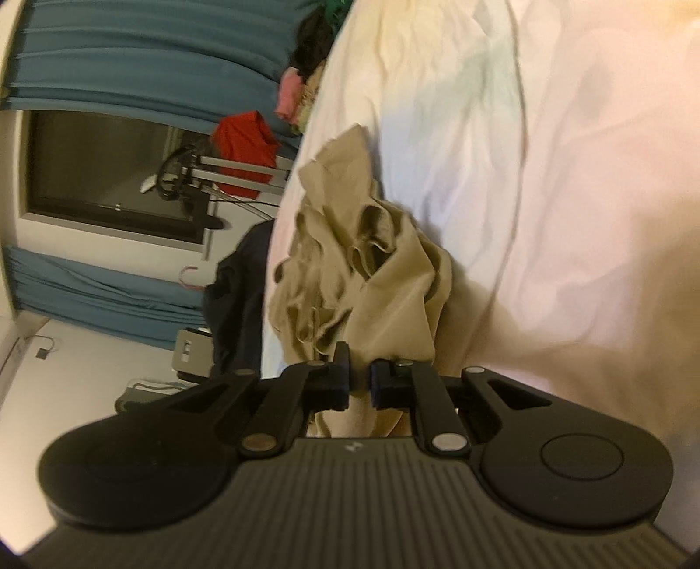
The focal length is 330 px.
How much is the distance from the spot at pixel (x=376, y=96) to the spot at pixel (x=251, y=464) in inches?
roughly 16.5 inches
Which one is more distant from the lens: the spot at pixel (x=112, y=173) or the spot at pixel (x=410, y=63)?
The spot at pixel (x=112, y=173) is further.
How far back from the lens is the spot at pixel (x=542, y=251) in inches?
It's about 5.8 inches away.
In this picture, how far from the camera is the spot at pixel (x=272, y=78) in inches?
About 51.5 inches.
